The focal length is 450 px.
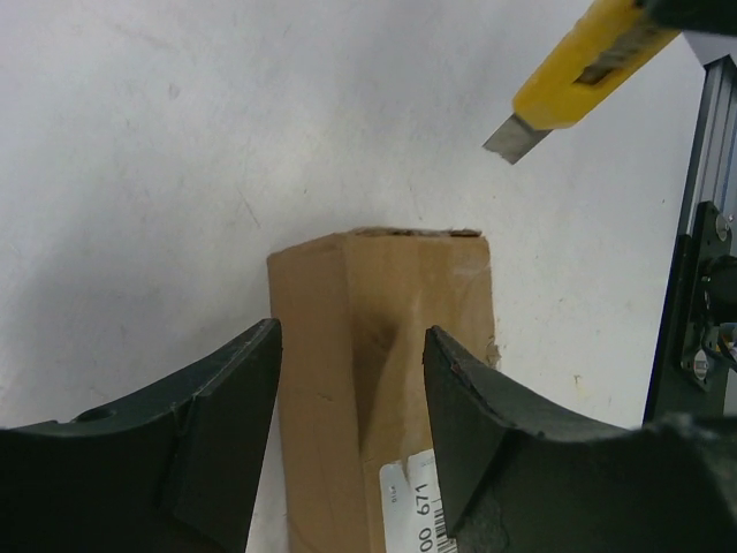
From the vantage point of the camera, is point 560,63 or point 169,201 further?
point 169,201

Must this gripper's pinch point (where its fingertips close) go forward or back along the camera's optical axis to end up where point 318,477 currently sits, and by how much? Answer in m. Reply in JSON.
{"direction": "forward", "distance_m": 0.024}

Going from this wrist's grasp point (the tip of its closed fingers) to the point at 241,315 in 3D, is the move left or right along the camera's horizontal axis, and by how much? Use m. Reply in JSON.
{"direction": "left", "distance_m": 0.051}

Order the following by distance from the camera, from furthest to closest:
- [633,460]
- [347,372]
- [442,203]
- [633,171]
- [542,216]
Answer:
1. [633,171]
2. [542,216]
3. [442,203]
4. [347,372]
5. [633,460]

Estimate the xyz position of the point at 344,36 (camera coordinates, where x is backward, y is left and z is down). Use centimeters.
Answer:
(-24.4, 1.1, -13.3)

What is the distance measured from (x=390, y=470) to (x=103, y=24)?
0.668ft

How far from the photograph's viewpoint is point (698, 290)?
44.7cm

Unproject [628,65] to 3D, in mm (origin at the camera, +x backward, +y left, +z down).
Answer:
(-101, -59, -49)

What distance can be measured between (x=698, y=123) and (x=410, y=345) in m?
0.541

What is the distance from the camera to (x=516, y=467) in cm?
5.6

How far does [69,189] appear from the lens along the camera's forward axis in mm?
169

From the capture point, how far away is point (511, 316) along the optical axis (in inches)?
11.88

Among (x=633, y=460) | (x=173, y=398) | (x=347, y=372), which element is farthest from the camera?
(x=347, y=372)

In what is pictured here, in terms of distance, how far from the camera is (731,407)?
1.605 ft

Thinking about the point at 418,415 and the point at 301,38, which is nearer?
the point at 418,415

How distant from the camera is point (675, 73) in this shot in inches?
18.61

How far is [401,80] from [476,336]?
0.164 m

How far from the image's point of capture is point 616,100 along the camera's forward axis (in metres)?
0.401

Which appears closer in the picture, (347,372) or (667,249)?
(347,372)

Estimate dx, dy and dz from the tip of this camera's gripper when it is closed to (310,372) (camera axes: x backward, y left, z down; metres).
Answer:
(-0.024, 0.016, 0.018)

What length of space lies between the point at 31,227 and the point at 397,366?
0.141m

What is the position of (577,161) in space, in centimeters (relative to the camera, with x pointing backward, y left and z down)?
(-35.8, -16.8, -9.5)

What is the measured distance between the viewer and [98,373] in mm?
170

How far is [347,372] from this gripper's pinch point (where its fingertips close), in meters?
0.013

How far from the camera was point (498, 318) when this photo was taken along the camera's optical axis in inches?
11.58

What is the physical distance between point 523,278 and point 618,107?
21.4 cm

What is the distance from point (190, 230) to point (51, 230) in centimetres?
5.0
